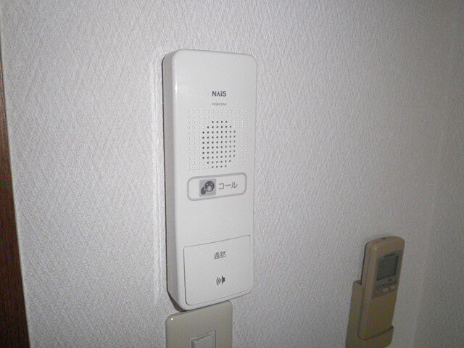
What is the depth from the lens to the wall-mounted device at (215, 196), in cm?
30.0
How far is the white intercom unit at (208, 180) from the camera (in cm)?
30.0
